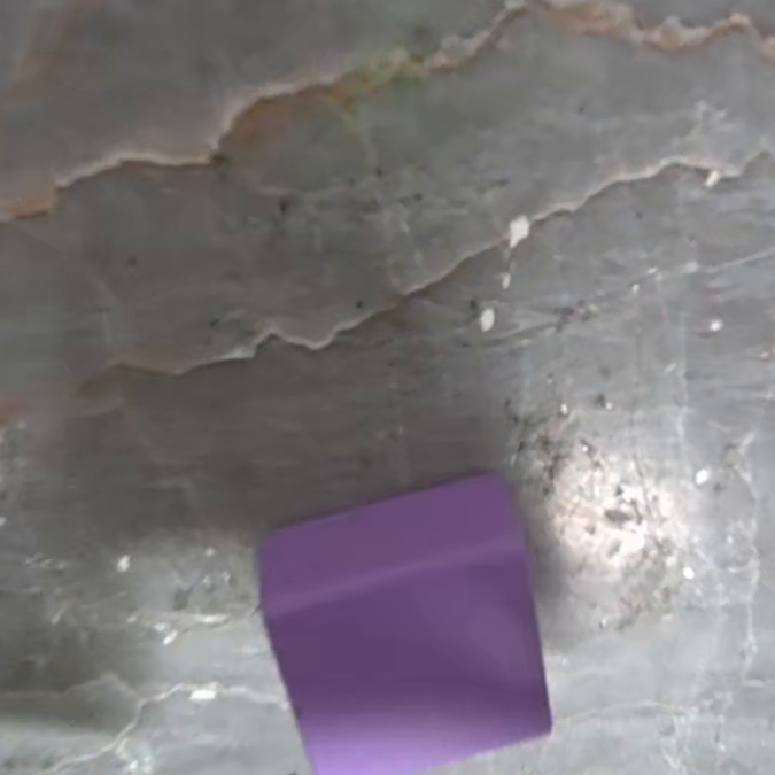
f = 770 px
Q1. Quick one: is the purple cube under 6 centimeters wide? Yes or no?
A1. Yes.

